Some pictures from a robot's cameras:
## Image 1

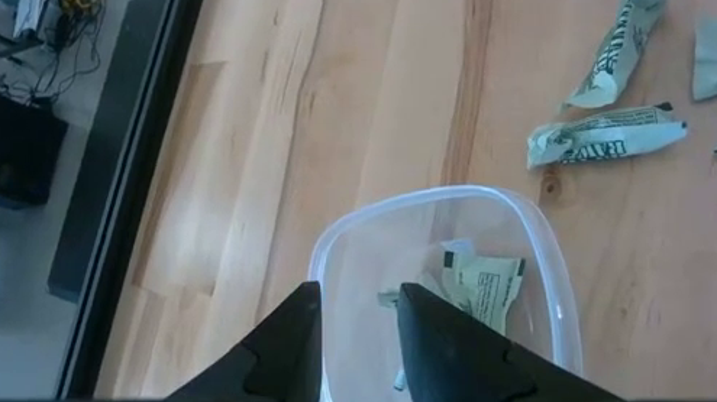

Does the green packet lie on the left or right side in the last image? Right.
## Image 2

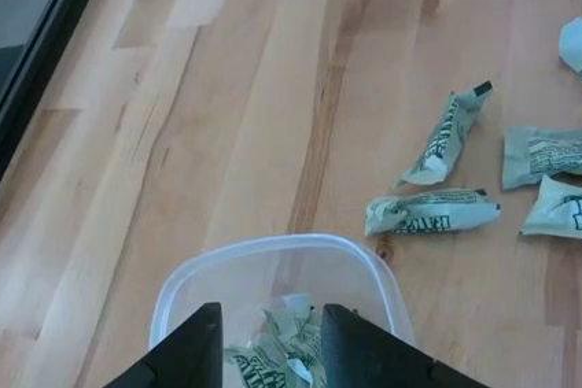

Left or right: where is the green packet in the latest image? Right.
